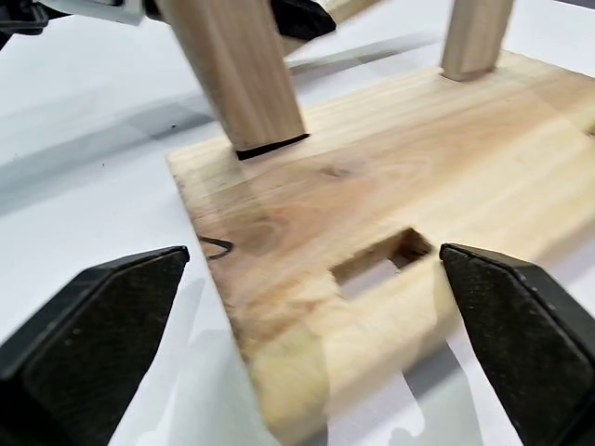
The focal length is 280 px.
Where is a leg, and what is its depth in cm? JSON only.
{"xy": [480, 20], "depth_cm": 16.8}
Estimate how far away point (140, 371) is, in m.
0.073
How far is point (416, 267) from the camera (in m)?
0.094
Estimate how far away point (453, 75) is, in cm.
17.5
